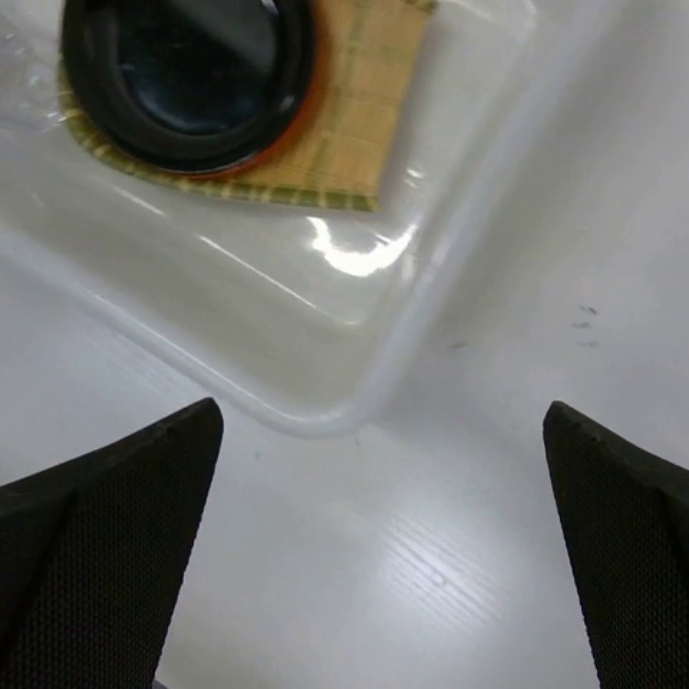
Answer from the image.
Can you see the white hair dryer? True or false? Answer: false
Is there a black plate in view? True or false? Answer: true
Do I correct left or right to get aligned with the tray near column 451, row 127? Answer "absent" if you can't see it. Answer: right
